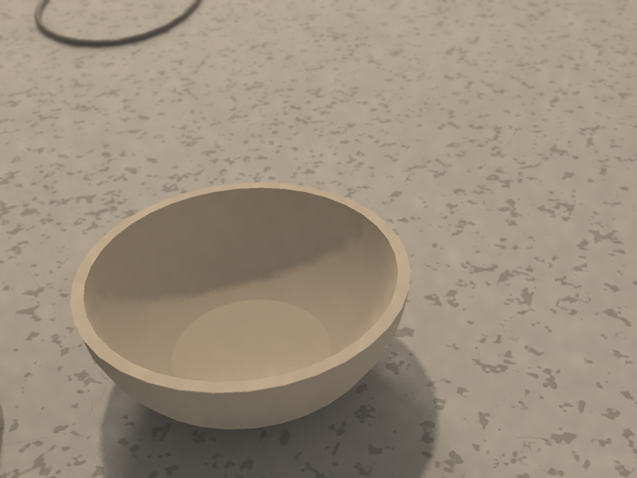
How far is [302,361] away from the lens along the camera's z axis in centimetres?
19.4

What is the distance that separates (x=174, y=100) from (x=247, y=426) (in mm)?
213

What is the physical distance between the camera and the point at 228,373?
7.54 inches

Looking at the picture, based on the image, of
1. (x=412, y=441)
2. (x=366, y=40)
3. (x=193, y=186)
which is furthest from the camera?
(x=366, y=40)

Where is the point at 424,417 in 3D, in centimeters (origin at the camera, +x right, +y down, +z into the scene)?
(2.6, 4.4, 18.2)

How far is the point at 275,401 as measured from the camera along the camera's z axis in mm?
153

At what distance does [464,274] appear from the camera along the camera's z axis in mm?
228

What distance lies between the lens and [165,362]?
0.636 ft

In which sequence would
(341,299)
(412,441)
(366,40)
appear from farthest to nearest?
(366,40) → (341,299) → (412,441)

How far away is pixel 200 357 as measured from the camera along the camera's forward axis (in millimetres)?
197

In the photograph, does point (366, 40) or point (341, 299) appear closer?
point (341, 299)

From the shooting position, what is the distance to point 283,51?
387 mm

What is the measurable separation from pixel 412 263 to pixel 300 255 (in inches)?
1.55

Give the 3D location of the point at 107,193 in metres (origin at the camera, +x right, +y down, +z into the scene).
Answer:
(-0.078, -0.017, 0.275)

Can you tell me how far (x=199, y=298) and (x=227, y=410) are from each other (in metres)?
0.064

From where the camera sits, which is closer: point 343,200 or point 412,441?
point 412,441

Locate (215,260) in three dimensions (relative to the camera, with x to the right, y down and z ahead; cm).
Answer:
(-3.0, 0.6, 21.7)

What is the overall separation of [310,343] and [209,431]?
0.036 m

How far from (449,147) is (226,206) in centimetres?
11.6

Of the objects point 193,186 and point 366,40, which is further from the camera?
point 366,40

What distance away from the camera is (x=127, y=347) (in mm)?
188

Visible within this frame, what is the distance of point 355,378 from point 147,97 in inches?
8.76

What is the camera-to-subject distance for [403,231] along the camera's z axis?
0.815 ft
